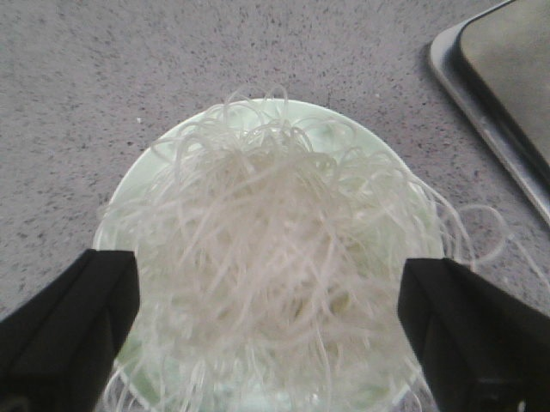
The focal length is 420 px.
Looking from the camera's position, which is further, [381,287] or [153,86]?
[153,86]

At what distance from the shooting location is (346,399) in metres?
0.186

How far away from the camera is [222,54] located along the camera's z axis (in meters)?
0.282

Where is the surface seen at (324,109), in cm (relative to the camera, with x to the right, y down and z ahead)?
(2.8, -4.5, 24.6)

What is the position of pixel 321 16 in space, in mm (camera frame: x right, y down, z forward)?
(32, -117, 292)

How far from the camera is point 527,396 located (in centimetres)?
6.8

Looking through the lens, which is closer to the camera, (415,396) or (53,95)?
(415,396)

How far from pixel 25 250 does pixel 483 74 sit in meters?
0.277

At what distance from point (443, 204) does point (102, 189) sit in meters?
0.204

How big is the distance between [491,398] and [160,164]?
0.678ft

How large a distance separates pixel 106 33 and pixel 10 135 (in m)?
0.090

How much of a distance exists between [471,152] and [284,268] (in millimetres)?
160

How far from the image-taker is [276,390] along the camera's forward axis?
7.35 inches

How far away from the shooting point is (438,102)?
272 mm

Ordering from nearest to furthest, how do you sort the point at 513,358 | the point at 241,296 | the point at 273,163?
the point at 513,358, the point at 241,296, the point at 273,163

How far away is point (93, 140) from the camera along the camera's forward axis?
0.263 m

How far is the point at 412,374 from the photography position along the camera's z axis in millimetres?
194

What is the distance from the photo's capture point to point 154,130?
0.868 ft

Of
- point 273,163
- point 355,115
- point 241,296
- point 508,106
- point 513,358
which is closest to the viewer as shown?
point 513,358

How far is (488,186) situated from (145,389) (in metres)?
0.220

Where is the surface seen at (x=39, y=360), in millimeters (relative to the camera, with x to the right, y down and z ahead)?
(-38, 28, 68)

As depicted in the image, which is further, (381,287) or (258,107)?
(258,107)

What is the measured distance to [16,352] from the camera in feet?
0.230
